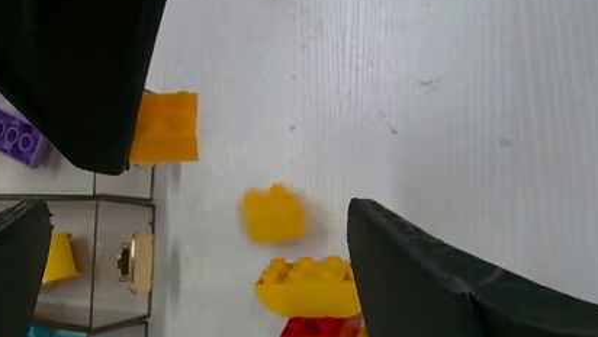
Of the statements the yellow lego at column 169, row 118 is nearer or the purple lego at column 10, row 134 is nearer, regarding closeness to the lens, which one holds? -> The yellow lego is nearer
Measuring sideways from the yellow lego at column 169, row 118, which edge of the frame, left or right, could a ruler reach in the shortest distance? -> Left
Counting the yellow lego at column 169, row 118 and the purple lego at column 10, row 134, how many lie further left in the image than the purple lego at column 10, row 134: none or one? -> None
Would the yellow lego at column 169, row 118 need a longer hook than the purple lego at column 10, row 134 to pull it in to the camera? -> No
